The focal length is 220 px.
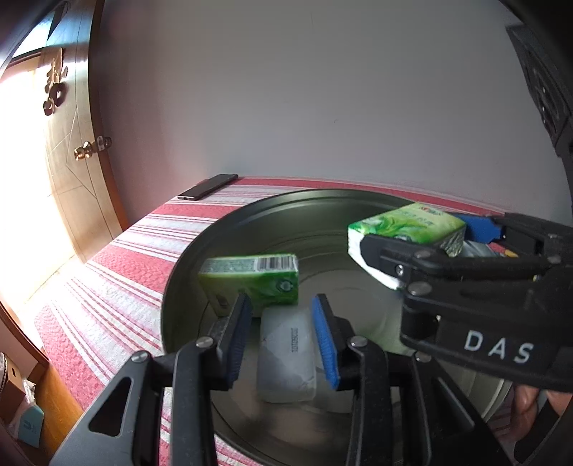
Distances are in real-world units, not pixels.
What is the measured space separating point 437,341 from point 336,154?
0.482m

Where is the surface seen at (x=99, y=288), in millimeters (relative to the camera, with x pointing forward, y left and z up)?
(221, 249, -59)

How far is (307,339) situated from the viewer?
12.7 cm

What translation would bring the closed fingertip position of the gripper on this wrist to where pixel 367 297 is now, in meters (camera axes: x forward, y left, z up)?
(0.055, -0.080, -0.013)

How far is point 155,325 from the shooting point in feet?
0.577

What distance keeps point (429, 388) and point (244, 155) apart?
572 mm

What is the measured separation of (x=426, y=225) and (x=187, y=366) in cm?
14.0

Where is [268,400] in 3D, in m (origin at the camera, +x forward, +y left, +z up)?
(0.105, 0.007, -0.091)

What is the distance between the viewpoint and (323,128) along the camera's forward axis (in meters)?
0.435

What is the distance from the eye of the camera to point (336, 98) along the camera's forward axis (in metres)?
0.386

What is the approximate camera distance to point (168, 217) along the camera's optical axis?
1.253 ft

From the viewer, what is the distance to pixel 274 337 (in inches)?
5.12

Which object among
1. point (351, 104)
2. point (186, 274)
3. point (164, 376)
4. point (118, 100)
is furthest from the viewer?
point (118, 100)

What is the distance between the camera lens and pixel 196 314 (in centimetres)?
14.7

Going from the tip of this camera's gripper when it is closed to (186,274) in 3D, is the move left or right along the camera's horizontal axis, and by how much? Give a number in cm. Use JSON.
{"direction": "left", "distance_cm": 6.8}

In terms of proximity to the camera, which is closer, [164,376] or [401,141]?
[164,376]

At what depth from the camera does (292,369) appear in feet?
0.363

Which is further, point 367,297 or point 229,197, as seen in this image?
point 229,197

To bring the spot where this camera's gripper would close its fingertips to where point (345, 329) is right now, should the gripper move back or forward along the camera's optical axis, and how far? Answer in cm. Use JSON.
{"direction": "back", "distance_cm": 4.3}

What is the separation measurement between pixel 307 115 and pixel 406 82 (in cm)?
24.4

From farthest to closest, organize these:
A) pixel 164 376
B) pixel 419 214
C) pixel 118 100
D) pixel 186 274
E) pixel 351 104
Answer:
1. pixel 118 100
2. pixel 351 104
3. pixel 186 274
4. pixel 419 214
5. pixel 164 376

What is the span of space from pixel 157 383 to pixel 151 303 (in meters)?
0.168

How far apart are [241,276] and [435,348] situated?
12.1 cm

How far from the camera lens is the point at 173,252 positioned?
28.0 centimetres

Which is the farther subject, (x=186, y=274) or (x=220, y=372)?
(x=186, y=274)

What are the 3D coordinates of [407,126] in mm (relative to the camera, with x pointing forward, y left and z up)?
(367, -279, 259)

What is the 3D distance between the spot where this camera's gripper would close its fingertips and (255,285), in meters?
0.025
